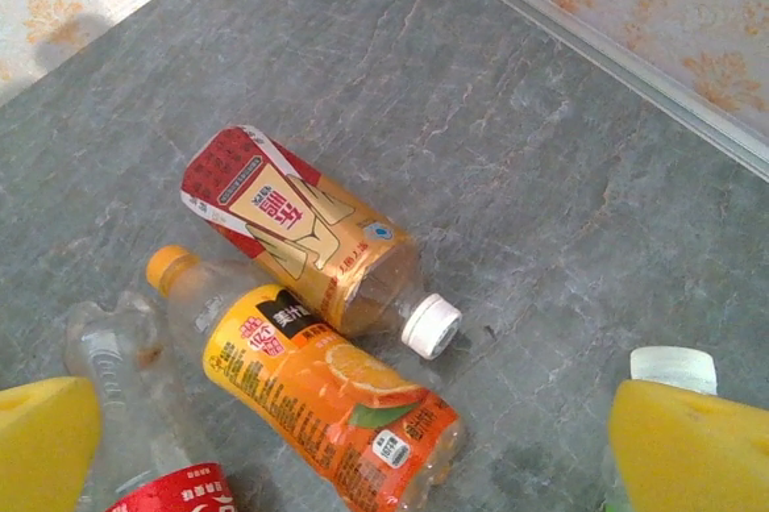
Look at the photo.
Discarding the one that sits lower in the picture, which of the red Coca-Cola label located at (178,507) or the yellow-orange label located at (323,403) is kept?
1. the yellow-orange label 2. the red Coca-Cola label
1. the yellow-orange label
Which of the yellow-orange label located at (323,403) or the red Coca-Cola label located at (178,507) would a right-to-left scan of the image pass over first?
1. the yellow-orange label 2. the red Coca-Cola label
1. the yellow-orange label
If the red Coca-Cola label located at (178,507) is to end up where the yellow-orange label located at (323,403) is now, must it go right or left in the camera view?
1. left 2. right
2. right
